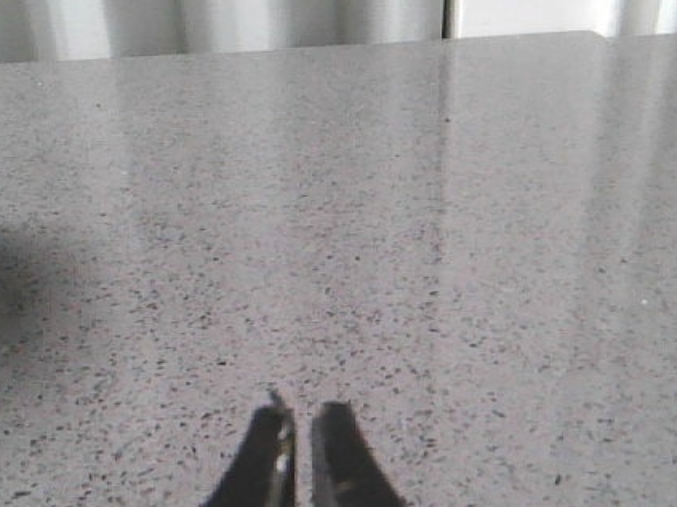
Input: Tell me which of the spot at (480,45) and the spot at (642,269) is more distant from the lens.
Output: spot at (480,45)
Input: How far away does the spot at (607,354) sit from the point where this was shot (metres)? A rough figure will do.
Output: 0.26
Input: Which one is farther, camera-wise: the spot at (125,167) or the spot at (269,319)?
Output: spot at (125,167)
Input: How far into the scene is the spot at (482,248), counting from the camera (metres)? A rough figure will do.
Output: 0.33
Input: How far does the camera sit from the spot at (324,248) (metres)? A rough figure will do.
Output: 0.33
